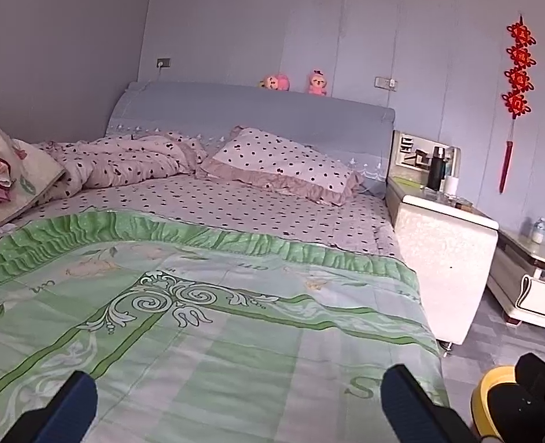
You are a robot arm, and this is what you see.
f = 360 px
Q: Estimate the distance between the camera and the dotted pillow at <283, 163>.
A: Roughly 1.87 m
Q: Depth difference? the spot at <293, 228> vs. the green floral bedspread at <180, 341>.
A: Roughly 0.70 m
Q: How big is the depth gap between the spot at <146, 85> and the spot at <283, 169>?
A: Roughly 0.74 m
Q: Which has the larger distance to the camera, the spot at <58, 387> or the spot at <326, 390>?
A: The spot at <326, 390>
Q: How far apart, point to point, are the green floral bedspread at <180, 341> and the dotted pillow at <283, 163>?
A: Roughly 1.49 m
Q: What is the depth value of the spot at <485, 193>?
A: Roughly 2.27 m
